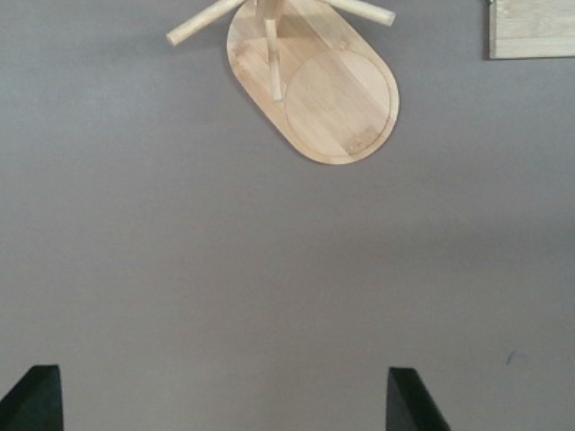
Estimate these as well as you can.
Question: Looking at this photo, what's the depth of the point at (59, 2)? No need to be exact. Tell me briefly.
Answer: Somewhere near 590 millimetres.

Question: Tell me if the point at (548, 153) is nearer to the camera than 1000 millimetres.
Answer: Yes.

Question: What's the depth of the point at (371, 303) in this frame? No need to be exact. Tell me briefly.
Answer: Looks like 674 millimetres.

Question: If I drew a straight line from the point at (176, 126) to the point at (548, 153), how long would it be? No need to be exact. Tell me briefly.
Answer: ~433 millimetres

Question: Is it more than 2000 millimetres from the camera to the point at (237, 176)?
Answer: No.

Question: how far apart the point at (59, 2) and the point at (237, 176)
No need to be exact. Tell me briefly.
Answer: Estimated: 278 millimetres.

